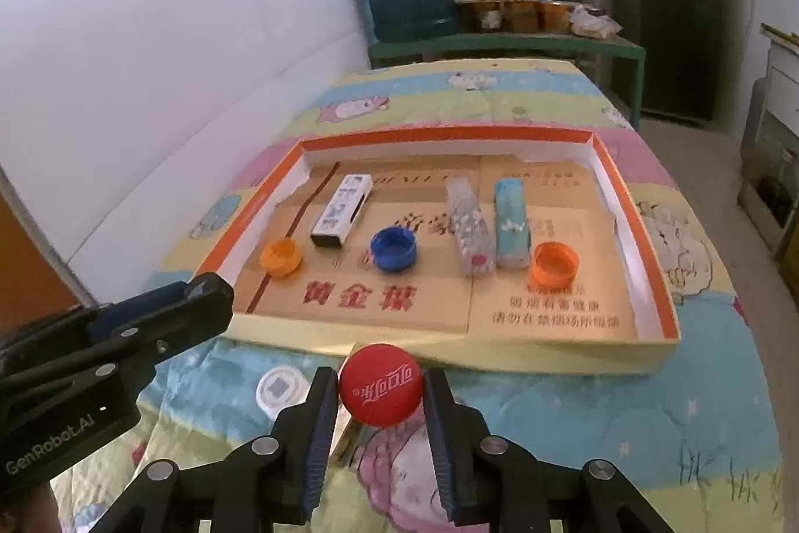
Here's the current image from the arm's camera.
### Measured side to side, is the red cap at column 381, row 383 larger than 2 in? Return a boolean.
False

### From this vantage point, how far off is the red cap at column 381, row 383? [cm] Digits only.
11.4

